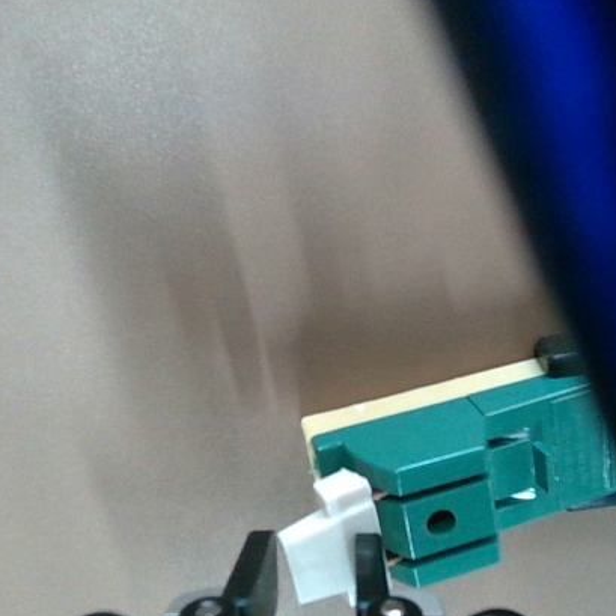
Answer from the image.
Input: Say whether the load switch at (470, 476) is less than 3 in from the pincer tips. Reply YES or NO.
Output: YES
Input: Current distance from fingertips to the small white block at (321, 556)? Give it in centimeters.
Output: 0.9 cm
